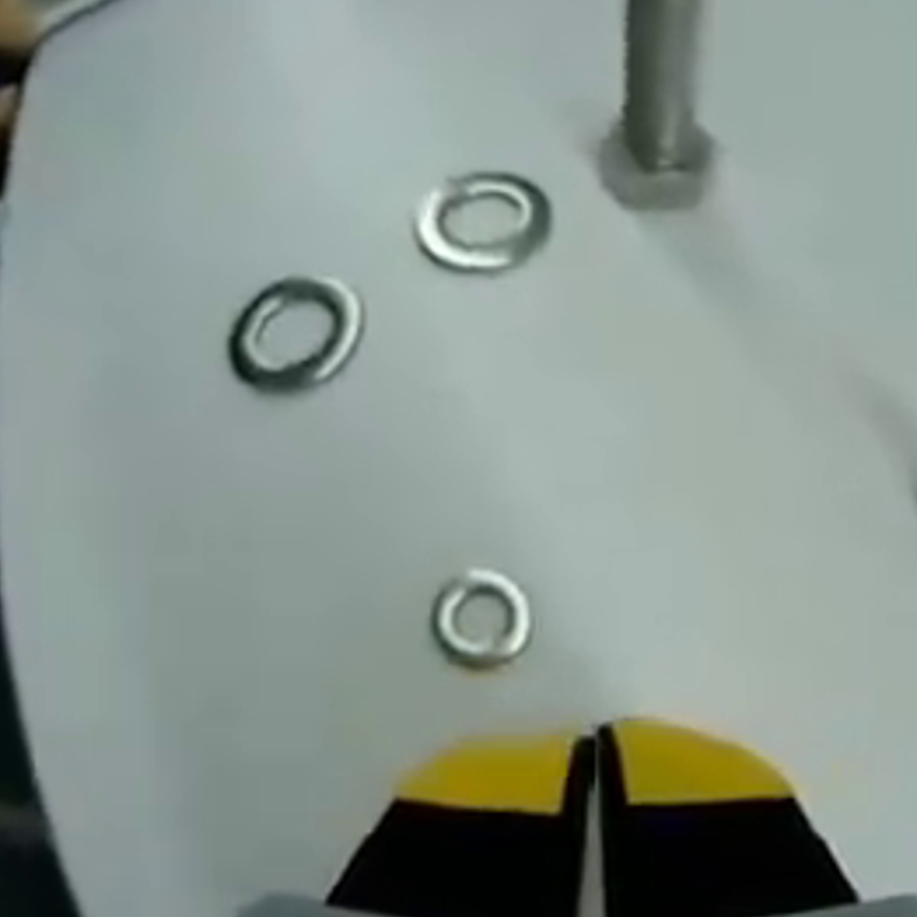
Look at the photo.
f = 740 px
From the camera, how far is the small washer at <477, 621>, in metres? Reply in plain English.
Measured from the camera, the small washer at <477, 621> is 0.139 metres away.

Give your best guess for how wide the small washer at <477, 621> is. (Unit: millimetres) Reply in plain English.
Side to side, the width of the small washer at <477, 621> is about 19 millimetres.

